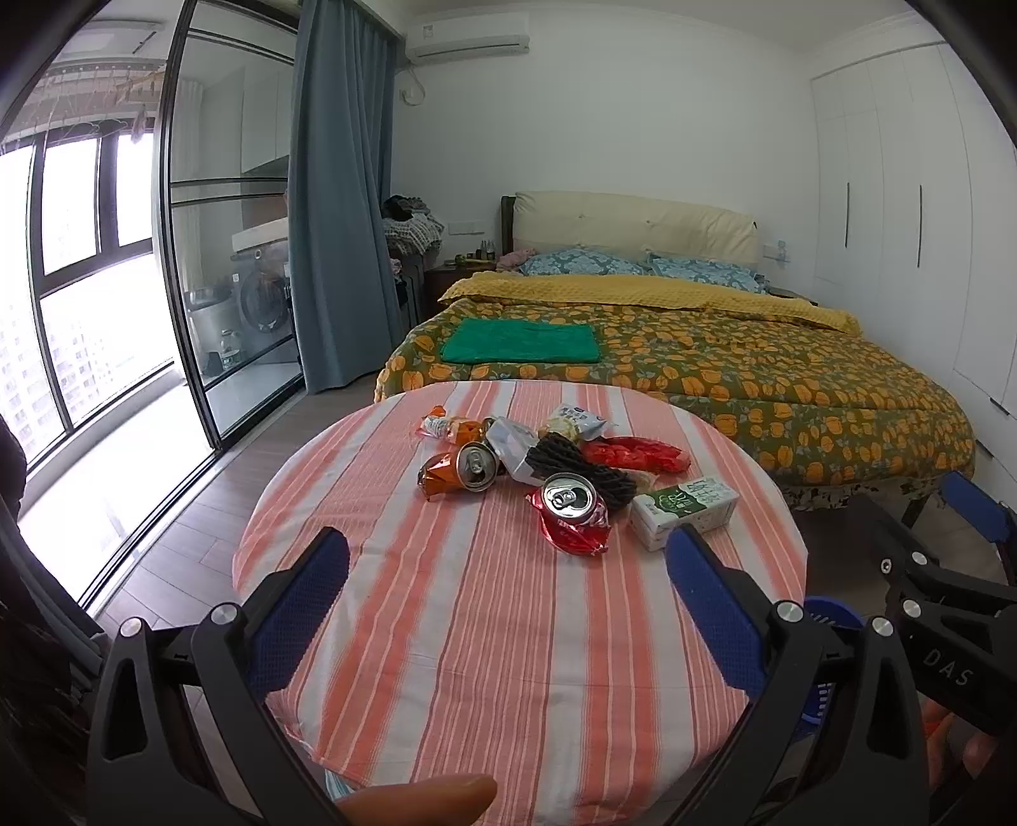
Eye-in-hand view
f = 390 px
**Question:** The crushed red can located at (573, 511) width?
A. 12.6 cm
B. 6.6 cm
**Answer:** B

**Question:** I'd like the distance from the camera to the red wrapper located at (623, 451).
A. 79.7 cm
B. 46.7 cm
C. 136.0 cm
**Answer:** B

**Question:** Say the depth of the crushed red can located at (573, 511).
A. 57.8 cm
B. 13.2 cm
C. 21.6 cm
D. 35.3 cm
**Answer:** D

